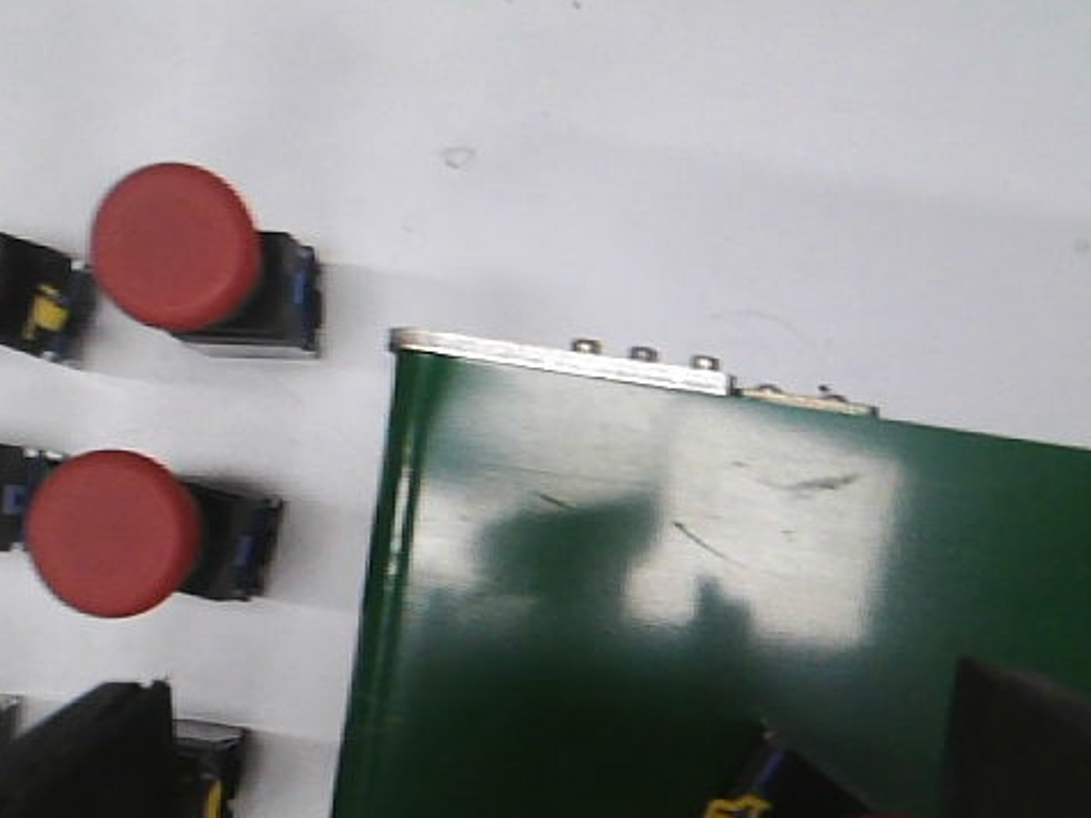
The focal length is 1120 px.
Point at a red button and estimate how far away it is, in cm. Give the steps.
Pixel: (178, 244)
Endpoints: (93, 247), (260, 247)
Apparent span = 260 − 93 = 167 px
True span ≈ 3.7 cm
Depth = focal length × true span / apparent span = 1120 × 3.7 / 167 = 24.8 cm
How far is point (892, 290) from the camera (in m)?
0.324
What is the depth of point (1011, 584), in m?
0.252
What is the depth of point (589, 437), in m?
0.256
